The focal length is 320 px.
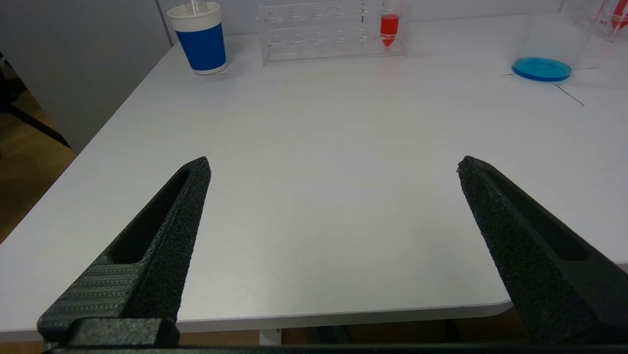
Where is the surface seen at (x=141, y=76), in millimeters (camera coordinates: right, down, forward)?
(-422, -243, 783)

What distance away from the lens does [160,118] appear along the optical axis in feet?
1.39

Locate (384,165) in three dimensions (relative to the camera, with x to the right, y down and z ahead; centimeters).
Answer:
(7.4, -0.9, 32.0)

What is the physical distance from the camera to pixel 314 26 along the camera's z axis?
23.58 inches

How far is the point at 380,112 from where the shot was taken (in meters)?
0.40

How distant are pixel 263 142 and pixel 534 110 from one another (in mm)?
327

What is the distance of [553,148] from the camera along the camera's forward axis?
32.4 centimetres

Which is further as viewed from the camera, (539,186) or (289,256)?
(539,186)

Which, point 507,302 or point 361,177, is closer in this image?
point 507,302

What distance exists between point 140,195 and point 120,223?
1.37 inches

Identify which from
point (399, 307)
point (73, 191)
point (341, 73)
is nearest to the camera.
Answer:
point (399, 307)

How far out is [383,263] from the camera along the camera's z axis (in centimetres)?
23.7

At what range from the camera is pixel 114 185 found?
32.6 centimetres

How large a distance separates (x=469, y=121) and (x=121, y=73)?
799 millimetres

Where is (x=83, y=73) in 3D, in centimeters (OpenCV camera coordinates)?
(-57.2, -25.4, 78.7)

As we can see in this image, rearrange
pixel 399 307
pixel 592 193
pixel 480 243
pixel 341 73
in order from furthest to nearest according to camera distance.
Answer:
pixel 341 73
pixel 592 193
pixel 480 243
pixel 399 307

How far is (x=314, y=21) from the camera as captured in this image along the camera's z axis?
60.8 centimetres

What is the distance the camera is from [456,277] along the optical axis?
224mm

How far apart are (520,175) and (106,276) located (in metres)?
0.34

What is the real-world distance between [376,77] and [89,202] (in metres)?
0.40

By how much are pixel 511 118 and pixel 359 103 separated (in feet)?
0.59

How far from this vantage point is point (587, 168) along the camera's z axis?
0.980ft

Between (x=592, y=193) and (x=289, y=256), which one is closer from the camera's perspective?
(x=289, y=256)
